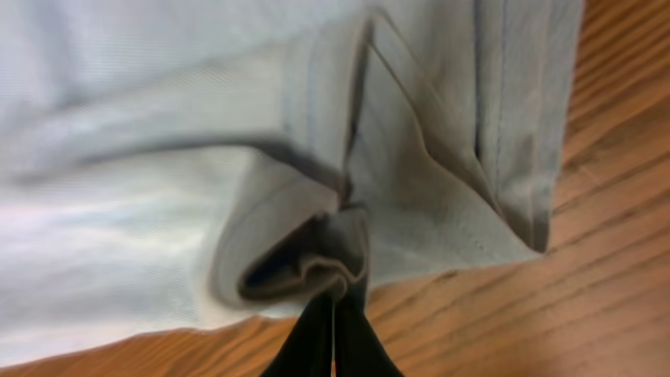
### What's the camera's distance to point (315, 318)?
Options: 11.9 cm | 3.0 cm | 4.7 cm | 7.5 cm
7.5 cm

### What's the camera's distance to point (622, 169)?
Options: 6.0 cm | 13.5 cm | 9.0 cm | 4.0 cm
9.0 cm

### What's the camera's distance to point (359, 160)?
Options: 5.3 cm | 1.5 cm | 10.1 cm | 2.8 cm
10.1 cm

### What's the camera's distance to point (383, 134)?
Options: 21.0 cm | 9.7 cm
9.7 cm

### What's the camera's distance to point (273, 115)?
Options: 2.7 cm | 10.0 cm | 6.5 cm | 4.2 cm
10.0 cm

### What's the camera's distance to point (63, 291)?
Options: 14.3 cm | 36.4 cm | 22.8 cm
14.3 cm

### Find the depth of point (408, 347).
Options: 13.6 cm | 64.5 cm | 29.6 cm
13.6 cm

